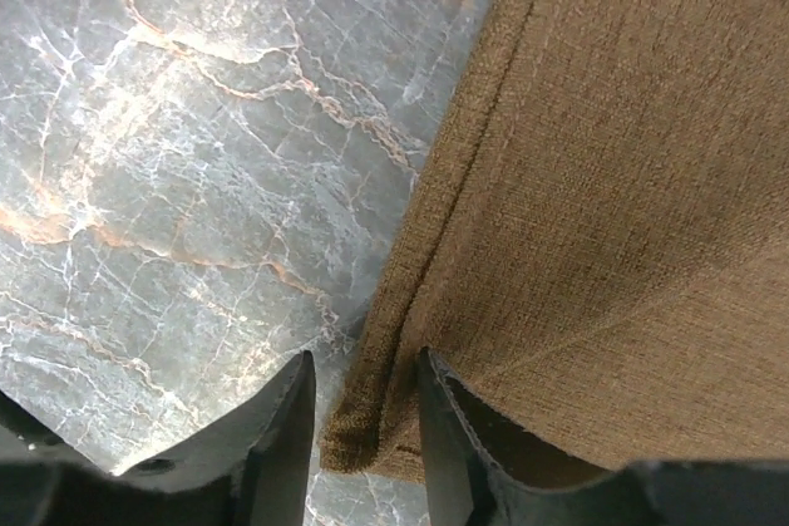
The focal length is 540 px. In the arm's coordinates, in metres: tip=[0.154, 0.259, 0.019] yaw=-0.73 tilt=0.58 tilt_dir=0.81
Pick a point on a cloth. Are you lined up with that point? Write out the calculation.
Cloth: pixel (646, 273)
Spot straight below the gripper: (366, 358)
Offset right in the image ≈ 0.079 m
Offset up in the image ≈ 0.024 m
Image right, in the arm's axes = (cos(yaw), sin(yaw)) = (cos(-0.73), sin(-0.73)) = (0.745, -0.667)
Image up, in the arm's axes = (-sin(yaw), cos(yaw)) = (0.667, 0.745)
Move = offset right · image right + offset up · image up = 0.079 · (0.745, -0.667) + 0.024 · (0.667, 0.745) = (0.075, -0.035) m
Target = tip + move = (0.154, 0.259) + (0.075, -0.035) = (0.229, 0.224) m
Distance to move = √(0.075² + (-0.035)²) = 0.083 m
Lined up (within 0.02 m)? 0.083 ≥ 0.02, so no
